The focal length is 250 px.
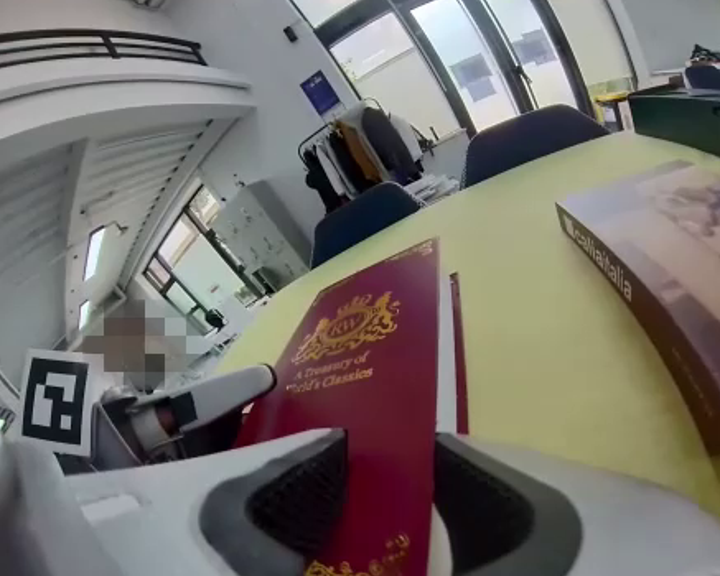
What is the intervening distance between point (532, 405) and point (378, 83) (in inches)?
139.97

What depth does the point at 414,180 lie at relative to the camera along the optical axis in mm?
2507

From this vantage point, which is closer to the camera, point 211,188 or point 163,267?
point 211,188

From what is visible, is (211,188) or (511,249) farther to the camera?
(211,188)

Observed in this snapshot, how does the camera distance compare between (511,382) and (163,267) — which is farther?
(163,267)

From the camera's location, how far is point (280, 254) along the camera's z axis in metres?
3.213

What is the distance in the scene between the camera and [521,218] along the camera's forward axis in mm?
278

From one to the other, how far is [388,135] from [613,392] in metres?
2.735

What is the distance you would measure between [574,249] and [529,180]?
248 mm

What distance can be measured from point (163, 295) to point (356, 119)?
212.01 inches

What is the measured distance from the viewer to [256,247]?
10.591 ft

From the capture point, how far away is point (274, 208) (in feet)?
10.165

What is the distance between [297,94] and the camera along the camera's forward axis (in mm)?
2532

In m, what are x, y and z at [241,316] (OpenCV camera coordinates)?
(-2.089, 0.477, 4.198)

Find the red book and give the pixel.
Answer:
[368,344]

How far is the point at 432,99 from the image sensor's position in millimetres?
2541

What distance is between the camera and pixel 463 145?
2.327 m

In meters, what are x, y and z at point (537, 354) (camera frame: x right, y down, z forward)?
(0.114, 0.042, 0.133)
